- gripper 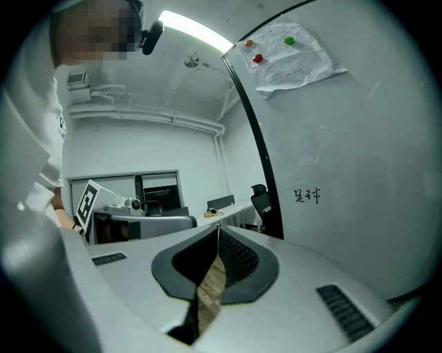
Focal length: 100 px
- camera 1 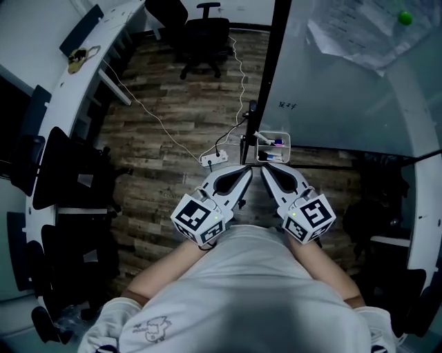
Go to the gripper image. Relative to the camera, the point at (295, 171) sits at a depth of 0.18 metres.
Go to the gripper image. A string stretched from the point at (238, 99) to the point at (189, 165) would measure 2.10 metres.
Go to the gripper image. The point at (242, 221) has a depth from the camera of 2.62 metres.
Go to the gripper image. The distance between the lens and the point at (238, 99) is 2.31 metres.
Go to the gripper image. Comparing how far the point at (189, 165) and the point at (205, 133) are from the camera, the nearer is the point at (189, 165).
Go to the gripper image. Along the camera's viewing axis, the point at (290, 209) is 0.19 metres out.
